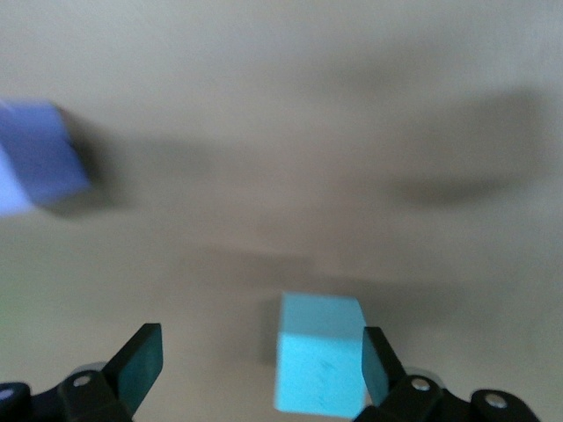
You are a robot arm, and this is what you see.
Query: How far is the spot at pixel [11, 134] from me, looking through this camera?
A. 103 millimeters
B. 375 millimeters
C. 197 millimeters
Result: C
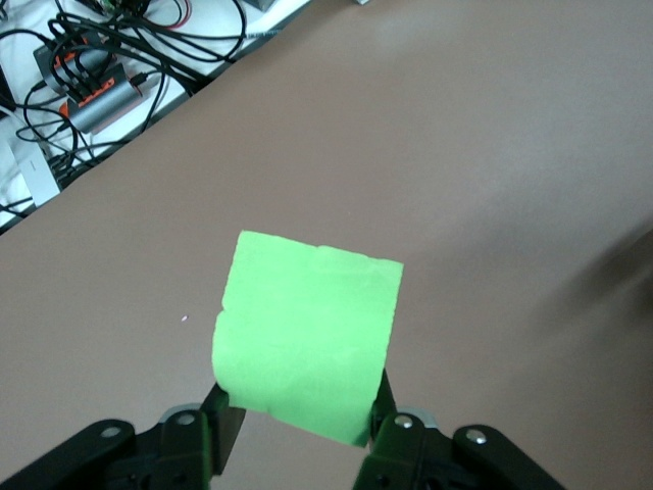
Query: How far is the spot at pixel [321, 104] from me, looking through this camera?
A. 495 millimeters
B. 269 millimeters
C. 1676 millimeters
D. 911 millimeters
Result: A
